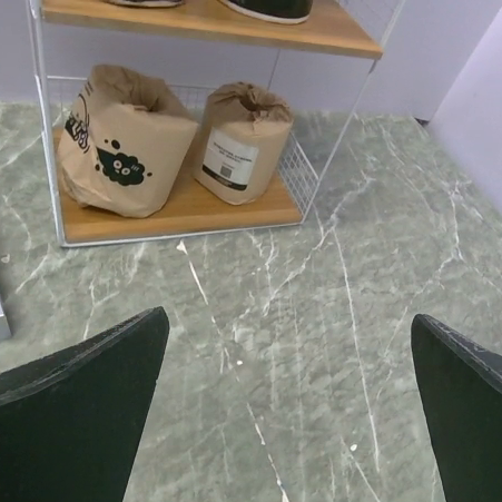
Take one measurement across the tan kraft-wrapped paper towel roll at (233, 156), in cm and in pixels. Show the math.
True size ≈ 14.3 cm
Opposite edges: (219, 197), (259, 87)
Size in pixels = √((259 - 219)² + (197 - 87)²) = 117 px
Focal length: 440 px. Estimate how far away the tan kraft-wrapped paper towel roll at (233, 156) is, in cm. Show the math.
Depth = focal length × true size / size in pixels = 440 × 14.3 / 117 = 53.8 cm
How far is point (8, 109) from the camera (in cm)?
56.3
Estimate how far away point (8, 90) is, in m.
0.569
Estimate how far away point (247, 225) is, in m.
0.569
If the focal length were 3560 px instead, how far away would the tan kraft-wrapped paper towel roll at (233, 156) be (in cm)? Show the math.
Depth = focal length × true size / size in pixels = 3560 × 14.3 / 117 = 435.1 cm
